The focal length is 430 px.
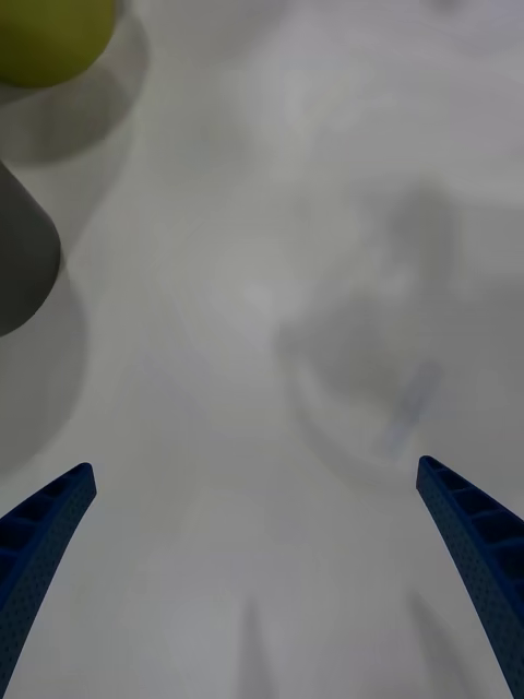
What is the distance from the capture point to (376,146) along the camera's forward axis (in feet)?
1.274

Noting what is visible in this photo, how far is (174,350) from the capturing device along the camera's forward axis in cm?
37.0

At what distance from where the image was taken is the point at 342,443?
13.36 inches

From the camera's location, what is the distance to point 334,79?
1.335 feet

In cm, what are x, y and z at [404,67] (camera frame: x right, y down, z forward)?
(13.6, -26.9, 40.1)

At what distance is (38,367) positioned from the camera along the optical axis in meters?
0.381

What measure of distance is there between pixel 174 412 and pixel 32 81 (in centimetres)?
37.8

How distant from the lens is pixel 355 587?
31.8cm

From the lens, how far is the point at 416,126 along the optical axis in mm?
388

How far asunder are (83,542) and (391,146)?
432mm

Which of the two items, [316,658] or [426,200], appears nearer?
[316,658]

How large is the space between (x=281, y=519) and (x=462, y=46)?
0.458 meters

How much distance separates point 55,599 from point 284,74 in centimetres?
50.8

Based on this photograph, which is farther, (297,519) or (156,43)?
(156,43)

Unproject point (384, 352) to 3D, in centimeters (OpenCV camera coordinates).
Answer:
(10.2, 0.0, 35.0)

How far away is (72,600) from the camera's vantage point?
33.7 cm

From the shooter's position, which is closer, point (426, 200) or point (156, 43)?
point (426, 200)

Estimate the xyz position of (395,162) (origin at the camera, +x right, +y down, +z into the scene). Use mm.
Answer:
(122, -170, 383)

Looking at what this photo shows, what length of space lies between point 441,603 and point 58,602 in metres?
0.295

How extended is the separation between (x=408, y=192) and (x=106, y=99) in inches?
12.42

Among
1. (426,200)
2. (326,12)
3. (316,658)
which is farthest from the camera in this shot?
(326,12)

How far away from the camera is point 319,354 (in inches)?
13.99

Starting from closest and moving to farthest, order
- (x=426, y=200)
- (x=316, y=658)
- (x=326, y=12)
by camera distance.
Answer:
(x=316, y=658) → (x=426, y=200) → (x=326, y=12)
